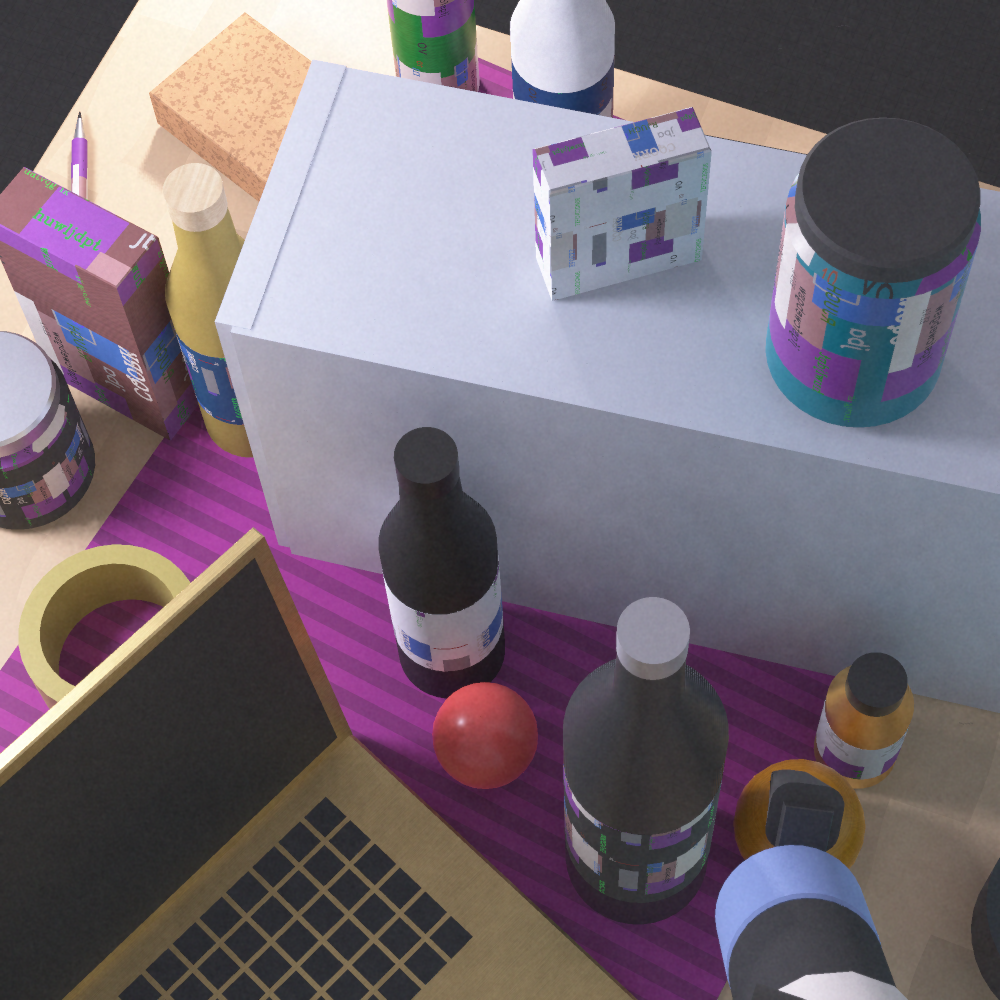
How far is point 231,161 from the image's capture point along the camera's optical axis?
1339 mm

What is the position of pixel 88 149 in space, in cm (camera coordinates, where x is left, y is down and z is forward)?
(26.3, -22.4, 138.1)

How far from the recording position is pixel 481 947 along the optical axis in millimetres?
1124

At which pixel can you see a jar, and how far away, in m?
[871,271], 0.878 m

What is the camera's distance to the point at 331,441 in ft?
3.616

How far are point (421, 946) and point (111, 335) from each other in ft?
1.222

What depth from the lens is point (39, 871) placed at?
1.030 metres

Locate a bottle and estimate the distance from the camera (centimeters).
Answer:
(642, 771), 95.8 centimeters

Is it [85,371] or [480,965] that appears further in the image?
[85,371]

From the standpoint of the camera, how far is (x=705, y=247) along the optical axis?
3.410 feet

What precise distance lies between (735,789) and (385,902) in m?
0.199

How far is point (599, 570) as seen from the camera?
1.156 metres

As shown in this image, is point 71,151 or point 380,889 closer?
point 380,889

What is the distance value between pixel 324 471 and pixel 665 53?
116.5 cm

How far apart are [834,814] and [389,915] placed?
1.035ft

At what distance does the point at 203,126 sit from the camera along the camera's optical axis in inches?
52.87

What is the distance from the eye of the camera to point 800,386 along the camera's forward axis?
97.5 cm

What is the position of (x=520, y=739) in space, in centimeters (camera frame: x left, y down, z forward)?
(-1.1, 12.6, 113.8)

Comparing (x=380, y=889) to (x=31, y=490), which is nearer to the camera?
(x=380, y=889)
